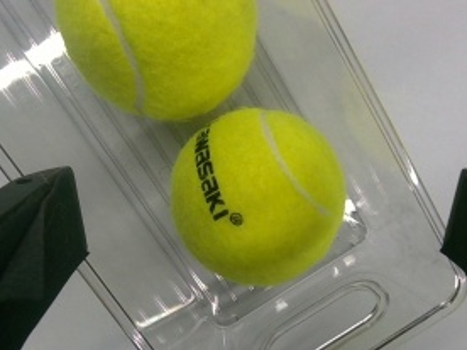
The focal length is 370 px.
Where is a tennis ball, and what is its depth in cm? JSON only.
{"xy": [258, 175], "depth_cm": 11.3}
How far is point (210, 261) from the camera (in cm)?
12.5
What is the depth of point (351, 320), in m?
0.20
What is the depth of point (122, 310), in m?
0.18
